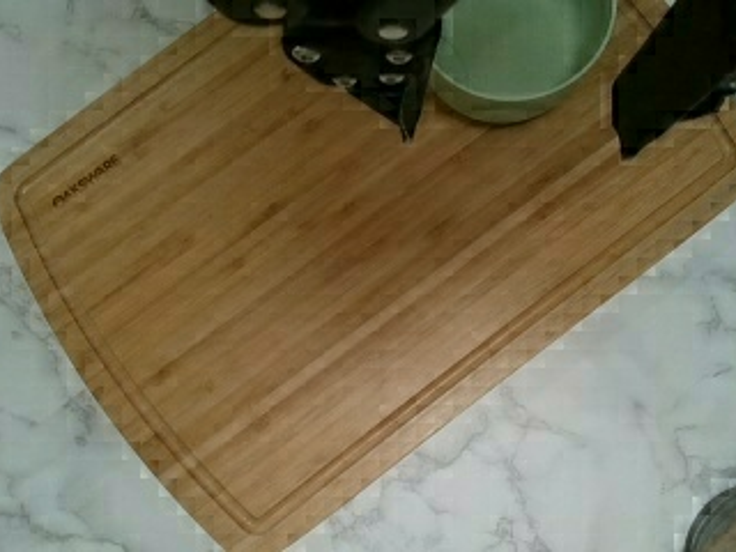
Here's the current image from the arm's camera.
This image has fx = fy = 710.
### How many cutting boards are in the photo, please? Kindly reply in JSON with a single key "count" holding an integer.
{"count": 1}

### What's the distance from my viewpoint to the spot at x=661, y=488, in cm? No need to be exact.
42

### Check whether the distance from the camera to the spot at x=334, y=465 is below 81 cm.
yes

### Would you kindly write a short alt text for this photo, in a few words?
Robot gripper above a kitchen worktop

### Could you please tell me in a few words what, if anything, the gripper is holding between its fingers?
Nothing visible

